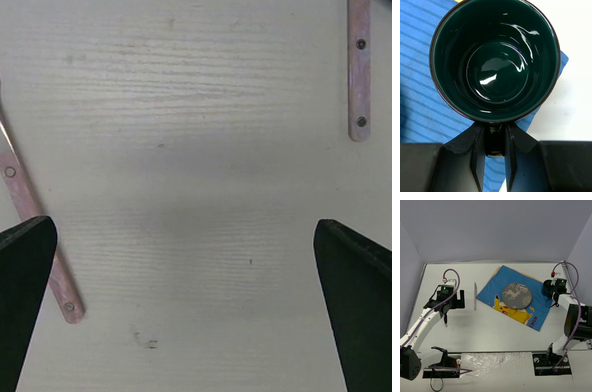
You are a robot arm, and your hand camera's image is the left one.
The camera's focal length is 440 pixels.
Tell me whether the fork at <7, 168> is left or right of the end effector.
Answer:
From what I can see, left.
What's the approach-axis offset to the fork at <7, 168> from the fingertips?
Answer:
91 millimeters ahead.
